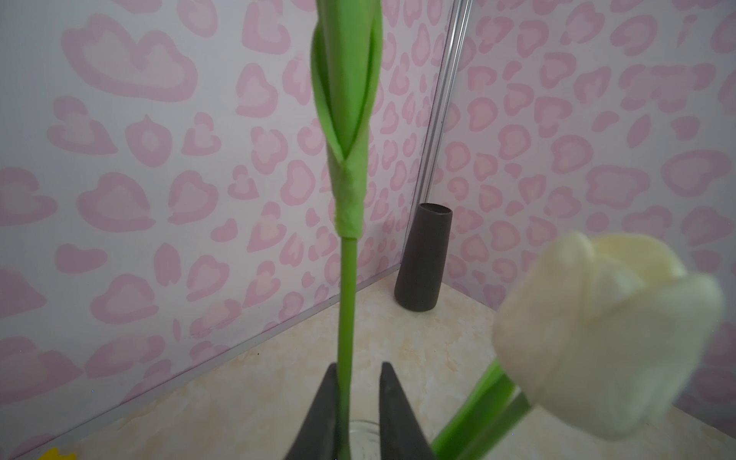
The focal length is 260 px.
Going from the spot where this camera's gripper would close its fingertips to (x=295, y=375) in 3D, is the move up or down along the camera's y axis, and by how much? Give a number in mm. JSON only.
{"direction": "down", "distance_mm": 156}

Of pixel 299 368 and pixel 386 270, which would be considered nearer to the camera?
pixel 299 368

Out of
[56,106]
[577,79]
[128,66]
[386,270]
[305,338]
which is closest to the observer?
[56,106]

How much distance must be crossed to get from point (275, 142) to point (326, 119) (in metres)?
0.355

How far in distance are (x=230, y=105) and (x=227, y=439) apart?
0.380 meters

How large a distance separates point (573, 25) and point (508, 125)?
0.186 meters

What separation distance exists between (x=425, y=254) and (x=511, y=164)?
30.0 cm

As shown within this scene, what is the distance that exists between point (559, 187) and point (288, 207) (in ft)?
1.840

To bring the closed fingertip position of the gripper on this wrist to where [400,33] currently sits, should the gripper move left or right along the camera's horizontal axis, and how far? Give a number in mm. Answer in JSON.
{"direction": "right", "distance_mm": 84}

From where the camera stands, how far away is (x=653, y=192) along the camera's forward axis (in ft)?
1.517

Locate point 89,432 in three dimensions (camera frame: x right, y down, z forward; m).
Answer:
(-0.308, 0.218, 0.294)

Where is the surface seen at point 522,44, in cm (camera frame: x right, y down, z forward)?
(35.0, -36.8, 54.6)

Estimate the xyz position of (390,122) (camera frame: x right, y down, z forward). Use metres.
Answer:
(0.070, -0.219, 0.564)

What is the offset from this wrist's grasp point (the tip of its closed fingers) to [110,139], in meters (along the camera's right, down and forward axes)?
(-0.248, -0.136, 0.164)

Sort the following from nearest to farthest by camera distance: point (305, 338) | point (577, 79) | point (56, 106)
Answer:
1. point (56, 106)
2. point (305, 338)
3. point (577, 79)

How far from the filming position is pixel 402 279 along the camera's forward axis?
568mm

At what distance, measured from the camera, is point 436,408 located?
1.223 feet

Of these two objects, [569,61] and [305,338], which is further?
[569,61]

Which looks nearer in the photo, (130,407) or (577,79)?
(130,407)

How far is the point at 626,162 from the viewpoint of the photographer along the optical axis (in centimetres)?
47.6

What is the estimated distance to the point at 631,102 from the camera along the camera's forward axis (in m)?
0.460

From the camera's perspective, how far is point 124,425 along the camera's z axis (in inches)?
11.86

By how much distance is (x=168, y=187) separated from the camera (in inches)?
12.08

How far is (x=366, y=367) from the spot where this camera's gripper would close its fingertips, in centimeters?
36.4

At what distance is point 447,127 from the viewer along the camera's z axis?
67.8 cm

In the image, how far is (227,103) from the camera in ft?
1.068

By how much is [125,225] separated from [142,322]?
0.123 metres
